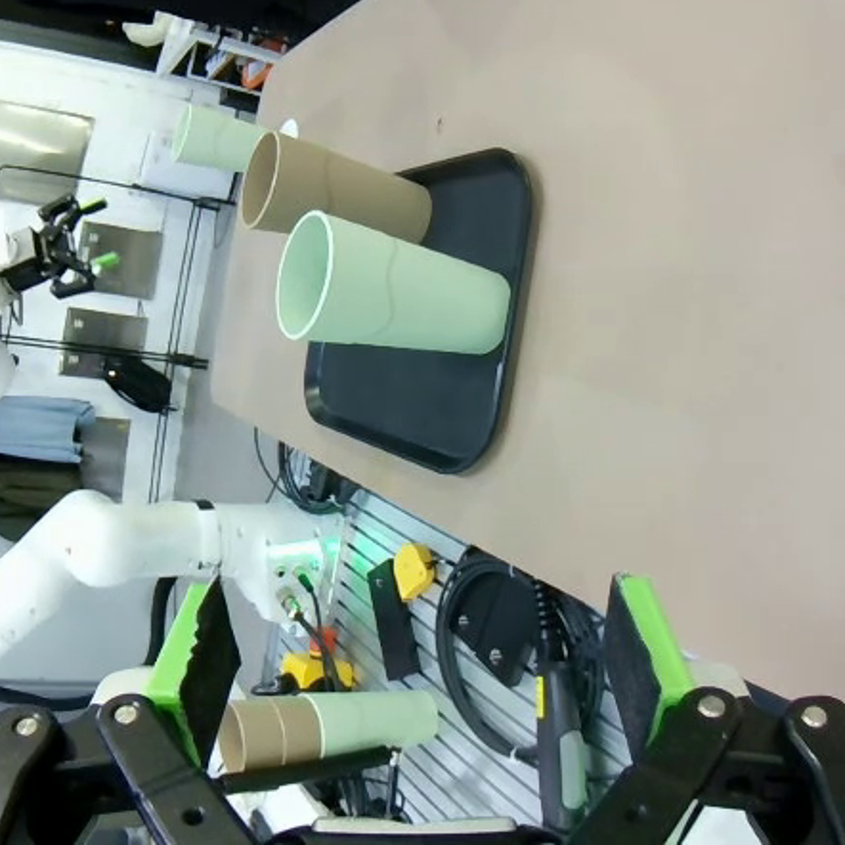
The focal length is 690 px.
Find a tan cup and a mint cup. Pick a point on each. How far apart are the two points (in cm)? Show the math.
Tan cup: pixel (297, 176), depth ≈ 53.2 cm
Mint cup: pixel (356, 285), depth ≈ 42.9 cm
Gap in the image plane ≈ 12.2 cm
Depth gap = 53.2 - 42.9 = 10.3 cm
Distance = sqrt(gap in the image plane^2 + depth gap^2) = sqrt(12.2^2 + 10.3^2) = 16.0 cm
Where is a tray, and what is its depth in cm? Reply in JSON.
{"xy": [429, 406], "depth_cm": 59.2}
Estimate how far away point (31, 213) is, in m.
3.568
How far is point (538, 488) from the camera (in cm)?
47.5
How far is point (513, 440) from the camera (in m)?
0.503
